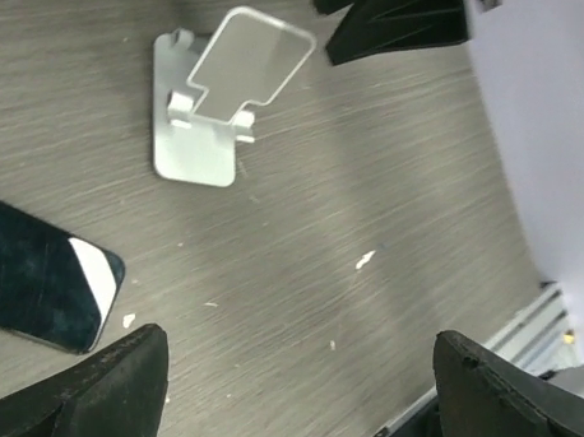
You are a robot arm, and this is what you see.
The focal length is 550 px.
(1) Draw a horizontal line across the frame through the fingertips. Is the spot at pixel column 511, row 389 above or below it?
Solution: below
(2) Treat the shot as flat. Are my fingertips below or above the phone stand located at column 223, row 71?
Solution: below
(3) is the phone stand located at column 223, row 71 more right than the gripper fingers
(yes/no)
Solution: no
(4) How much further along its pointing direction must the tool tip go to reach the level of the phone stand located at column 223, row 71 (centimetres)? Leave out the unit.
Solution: 25.0
